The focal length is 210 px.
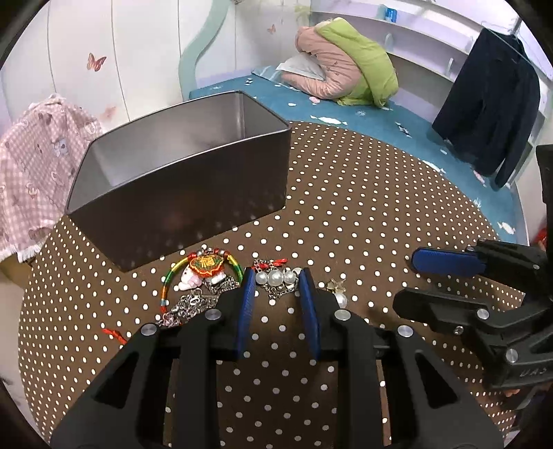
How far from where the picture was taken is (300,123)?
26.1 centimetres

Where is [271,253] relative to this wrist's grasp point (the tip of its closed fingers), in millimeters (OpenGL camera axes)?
(-3, 14, -11)

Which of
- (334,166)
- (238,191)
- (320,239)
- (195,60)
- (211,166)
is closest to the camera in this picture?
(211,166)

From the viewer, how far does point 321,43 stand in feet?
2.861

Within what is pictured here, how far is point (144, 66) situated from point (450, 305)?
1.460 m

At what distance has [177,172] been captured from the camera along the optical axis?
0.315ft

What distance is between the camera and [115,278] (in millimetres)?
121

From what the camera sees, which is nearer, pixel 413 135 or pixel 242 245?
pixel 242 245

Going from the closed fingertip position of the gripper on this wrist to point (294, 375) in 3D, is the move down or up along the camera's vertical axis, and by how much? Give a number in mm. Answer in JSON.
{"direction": "down", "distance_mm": 49}

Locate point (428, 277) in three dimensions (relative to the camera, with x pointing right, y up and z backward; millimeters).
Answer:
(118, -43, -130)

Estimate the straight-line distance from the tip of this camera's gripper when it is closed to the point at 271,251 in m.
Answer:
0.020

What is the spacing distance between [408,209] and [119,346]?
0.844 feet

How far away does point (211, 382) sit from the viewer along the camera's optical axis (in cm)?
4.8

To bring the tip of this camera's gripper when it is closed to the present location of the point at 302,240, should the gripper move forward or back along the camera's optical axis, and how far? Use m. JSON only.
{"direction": "forward", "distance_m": 0.019}

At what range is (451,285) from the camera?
0.124 meters

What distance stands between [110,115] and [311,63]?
1249 mm

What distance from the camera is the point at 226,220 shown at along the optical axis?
144mm

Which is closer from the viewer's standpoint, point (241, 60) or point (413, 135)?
point (413, 135)

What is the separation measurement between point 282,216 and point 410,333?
121 millimetres

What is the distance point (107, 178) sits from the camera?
0.469 feet

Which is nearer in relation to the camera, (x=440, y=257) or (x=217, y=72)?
(x=440, y=257)

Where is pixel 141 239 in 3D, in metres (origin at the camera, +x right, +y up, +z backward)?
(-0.084, -0.010, -0.113)

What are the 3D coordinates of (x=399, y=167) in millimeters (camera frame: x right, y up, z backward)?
(143, 64, -213)

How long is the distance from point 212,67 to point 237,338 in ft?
5.024

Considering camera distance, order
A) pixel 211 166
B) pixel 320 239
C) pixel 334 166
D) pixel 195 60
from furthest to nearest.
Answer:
pixel 195 60 > pixel 334 166 > pixel 320 239 > pixel 211 166

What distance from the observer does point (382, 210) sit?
6.70 inches

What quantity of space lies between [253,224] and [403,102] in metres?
1.626
